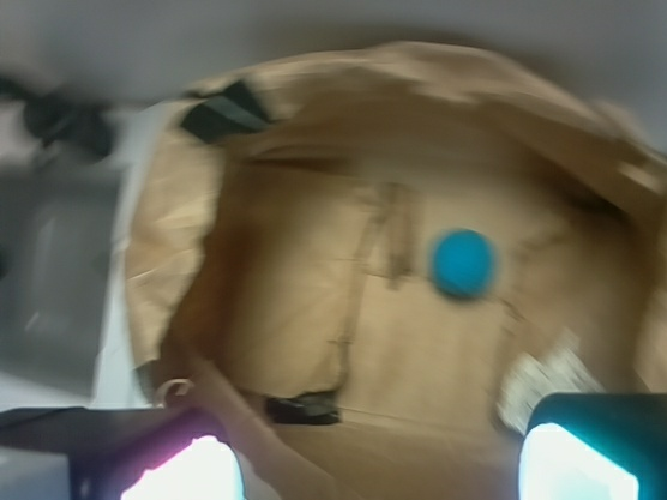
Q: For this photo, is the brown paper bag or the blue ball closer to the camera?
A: The brown paper bag
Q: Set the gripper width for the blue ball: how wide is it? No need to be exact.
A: 4 cm
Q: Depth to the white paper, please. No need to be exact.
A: 25 cm
